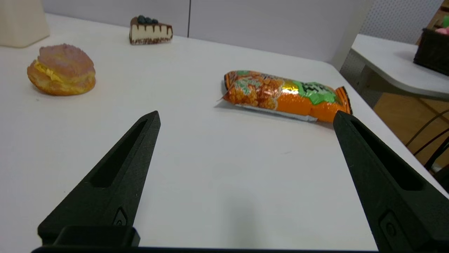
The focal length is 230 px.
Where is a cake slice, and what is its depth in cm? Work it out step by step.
Position in the image: (150, 32)
Endpoints: (130, 29), (172, 29)
Size in pixels = 172 - 130 = 42 px
Physical size ≈ 9.2 cm
Distance from the camera = focal length * physical size / size in pixels = 230 * 9.2 / 42 = 50.4 cm
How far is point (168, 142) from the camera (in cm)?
27.6
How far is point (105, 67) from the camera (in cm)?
39.9
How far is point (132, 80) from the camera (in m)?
0.382
